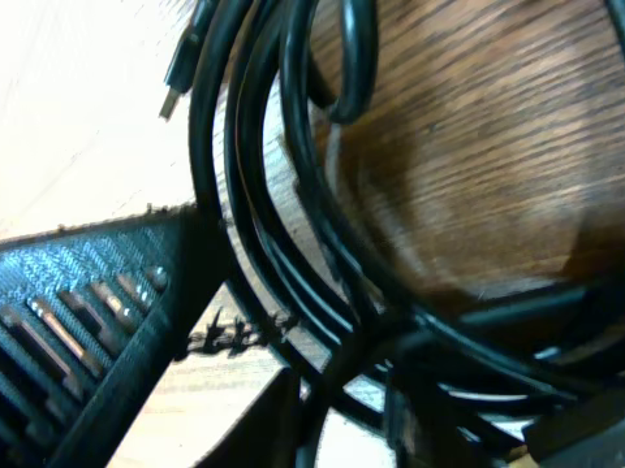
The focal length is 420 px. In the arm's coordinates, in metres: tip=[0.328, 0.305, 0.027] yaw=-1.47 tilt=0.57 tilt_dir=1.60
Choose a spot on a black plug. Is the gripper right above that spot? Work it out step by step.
Black plug: at (189, 47)
Where the gripper would land: (389, 342)
Gap right in the image ≈ -0.074 m
Gap up in the image ≈ 0.072 m
Image right, in the arm's axes = (cos(yaw), sin(yaw)) = (cos(-1.47), sin(-1.47)) = (0.101, -0.995)
Image up, in the arm's axes = (-sin(yaw), cos(yaw)) = (0.995, 0.101)
Move = gap right × image right + gap up × image up = -0.074 × (0.101, -0.995) + 0.072 × (0.995, 0.101) = (0.064, 0.081) m
Goal = tip + move = (0.328, 0.305) + (0.064, 0.081) = (0.392, 0.386) m
Distance to move = √(0.064² + 0.081²) = 0.103 m
Lined up (within 0.02 m)? 0.103 ≥ 0.02, so no
